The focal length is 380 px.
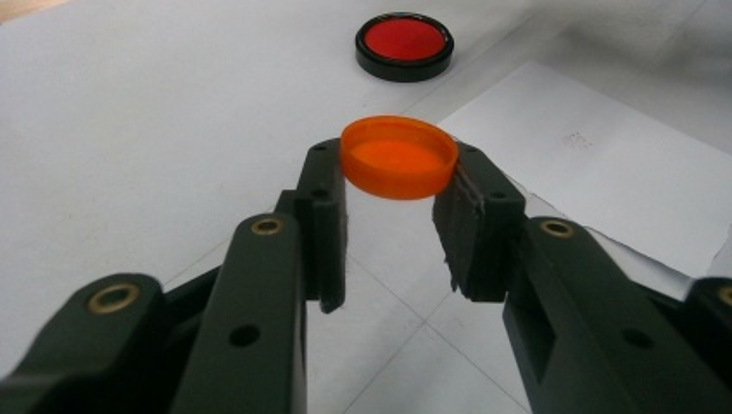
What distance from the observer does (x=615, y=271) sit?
67 mm

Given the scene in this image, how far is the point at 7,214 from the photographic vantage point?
184 mm

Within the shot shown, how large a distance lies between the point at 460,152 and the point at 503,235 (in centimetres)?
3.2

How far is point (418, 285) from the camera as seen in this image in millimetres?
166

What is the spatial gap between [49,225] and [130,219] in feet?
0.13

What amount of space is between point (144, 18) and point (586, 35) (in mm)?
351

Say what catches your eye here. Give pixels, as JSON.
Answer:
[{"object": "orange cap", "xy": [397, 156]}]

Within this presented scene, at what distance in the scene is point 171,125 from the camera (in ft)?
0.74

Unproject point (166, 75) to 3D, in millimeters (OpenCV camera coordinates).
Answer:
(-136, -90, 254)

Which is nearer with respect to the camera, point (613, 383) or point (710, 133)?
point (613, 383)

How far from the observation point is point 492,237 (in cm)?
8.5

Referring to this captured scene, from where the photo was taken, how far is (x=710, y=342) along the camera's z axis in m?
0.06

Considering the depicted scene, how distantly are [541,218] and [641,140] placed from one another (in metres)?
0.19

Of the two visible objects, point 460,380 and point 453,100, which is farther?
point 453,100

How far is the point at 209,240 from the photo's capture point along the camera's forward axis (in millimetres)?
178

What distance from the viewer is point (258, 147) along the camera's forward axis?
215 mm

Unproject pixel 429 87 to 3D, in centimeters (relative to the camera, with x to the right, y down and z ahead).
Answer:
(4.2, -8.0, 24.9)

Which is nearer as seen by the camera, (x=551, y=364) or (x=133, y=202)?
(x=551, y=364)
